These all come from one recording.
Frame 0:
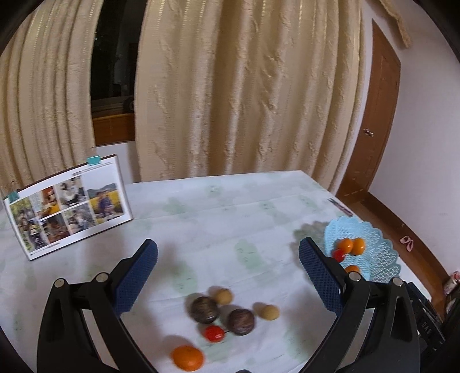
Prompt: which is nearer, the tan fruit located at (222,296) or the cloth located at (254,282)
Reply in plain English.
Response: In the comparison between the tan fruit located at (222,296) and the cloth located at (254,282), the closer to the camera is the tan fruit.

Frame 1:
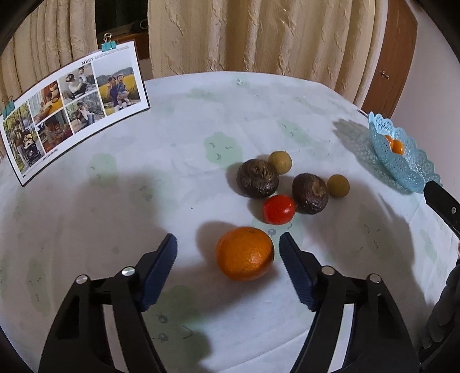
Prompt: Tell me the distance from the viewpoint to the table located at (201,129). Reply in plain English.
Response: In camera coordinates, the table located at (201,129) has a depth of 232 mm.

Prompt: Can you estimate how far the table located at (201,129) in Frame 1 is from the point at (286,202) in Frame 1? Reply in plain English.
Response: Straight-line distance, the point at (286,202) in Frame 1 to the table located at (201,129) in Frame 1: 157 mm.

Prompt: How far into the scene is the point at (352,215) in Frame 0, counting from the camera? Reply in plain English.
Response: Measured from the camera, the point at (352,215) in Frame 0 is 437 mm away.

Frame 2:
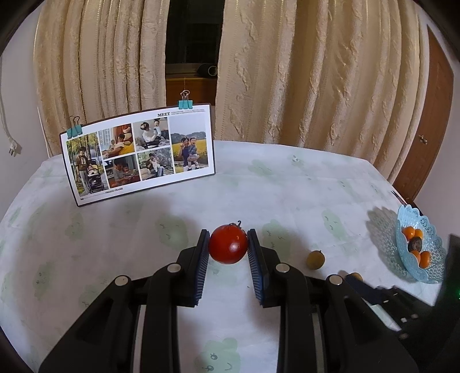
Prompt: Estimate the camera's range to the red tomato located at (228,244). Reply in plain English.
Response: Measured from the camera, the red tomato located at (228,244) is 106 mm away.

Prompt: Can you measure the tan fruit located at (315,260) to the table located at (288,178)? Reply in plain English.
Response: The straight-line distance between the tan fruit located at (315,260) and the table located at (288,178) is 209 mm.

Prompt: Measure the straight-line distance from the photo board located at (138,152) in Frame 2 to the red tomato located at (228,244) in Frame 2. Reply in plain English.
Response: The 3D distance between the photo board located at (138,152) in Frame 2 and the red tomato located at (228,244) in Frame 2 comes to 253 mm.

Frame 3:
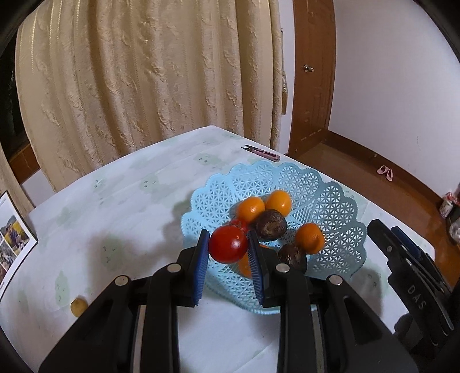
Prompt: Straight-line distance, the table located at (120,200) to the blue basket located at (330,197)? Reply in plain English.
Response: Going straight from the table located at (120,200) to the blue basket located at (330,197) covers 360 mm.

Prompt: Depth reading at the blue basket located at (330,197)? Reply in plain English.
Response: The blue basket located at (330,197) sits 220 mm from the camera.

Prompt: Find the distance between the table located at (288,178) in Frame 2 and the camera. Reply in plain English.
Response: From where the picture was taken, the table located at (288,178) in Frame 2 is about 373 mm away.

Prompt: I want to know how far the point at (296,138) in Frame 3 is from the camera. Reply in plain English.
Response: The depth of the point at (296,138) in Frame 3 is 1595 mm.

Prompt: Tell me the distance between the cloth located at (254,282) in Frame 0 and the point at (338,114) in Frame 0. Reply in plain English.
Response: The distance of the cloth located at (254,282) in Frame 0 from the point at (338,114) in Frame 0 is about 962 mm.

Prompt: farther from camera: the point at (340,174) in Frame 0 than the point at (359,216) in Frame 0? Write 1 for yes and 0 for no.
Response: 0

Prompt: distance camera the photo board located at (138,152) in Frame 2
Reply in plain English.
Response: The range from the camera to the photo board located at (138,152) in Frame 2 is 278 mm.

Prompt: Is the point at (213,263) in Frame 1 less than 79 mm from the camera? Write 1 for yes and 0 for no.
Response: 0

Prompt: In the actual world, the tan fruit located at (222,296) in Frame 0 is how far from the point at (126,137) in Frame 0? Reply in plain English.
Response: The direct distance between the tan fruit located at (222,296) in Frame 0 and the point at (126,137) in Frame 0 works out to 646 mm.

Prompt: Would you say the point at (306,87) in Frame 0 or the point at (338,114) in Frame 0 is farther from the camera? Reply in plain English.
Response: For the point at (306,87) in Frame 0 versus the point at (338,114) in Frame 0, the deeper object is the point at (338,114) in Frame 0.

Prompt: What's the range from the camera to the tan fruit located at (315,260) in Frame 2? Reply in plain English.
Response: The picture puts the tan fruit located at (315,260) in Frame 2 at a depth of 201 mm.

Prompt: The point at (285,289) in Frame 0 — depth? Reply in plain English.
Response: Looking through the camera, the point at (285,289) in Frame 0 is about 250 mm away.

